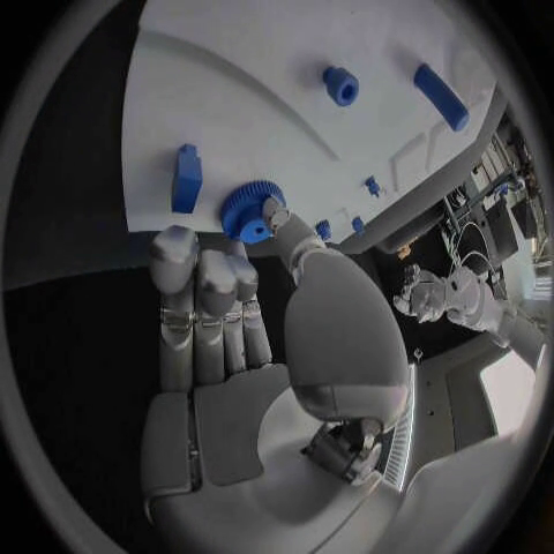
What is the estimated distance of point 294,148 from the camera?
0.314ft

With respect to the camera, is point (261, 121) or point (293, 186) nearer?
point (261, 121)

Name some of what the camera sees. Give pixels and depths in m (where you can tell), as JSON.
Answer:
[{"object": "small blue block", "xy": [185, 178], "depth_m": 0.058}, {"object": "short blue round sleeve", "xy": [341, 84]}, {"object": "blue gear", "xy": [244, 212], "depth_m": 0.120}, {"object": "blue bar", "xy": [440, 95]}]

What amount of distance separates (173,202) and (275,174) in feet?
0.256

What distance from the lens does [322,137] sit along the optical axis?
8.2 centimetres

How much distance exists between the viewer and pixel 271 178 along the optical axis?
11.5 centimetres

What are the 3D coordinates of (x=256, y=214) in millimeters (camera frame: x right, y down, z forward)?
(-12, -39, 117)

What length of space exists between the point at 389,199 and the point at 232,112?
290mm

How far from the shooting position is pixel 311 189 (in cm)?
14.5

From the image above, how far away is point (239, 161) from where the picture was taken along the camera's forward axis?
0.298 feet

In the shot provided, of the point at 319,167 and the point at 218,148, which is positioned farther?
the point at 319,167

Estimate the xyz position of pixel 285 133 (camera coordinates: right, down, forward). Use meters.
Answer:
(0.008, -0.073, 0.083)

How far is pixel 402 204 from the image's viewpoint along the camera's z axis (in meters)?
0.294

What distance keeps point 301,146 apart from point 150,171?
0.100 m

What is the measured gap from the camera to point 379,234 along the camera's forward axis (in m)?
0.490

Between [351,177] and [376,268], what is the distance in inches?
108.41

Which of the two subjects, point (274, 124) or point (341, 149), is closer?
point (274, 124)

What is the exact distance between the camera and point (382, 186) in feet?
0.586
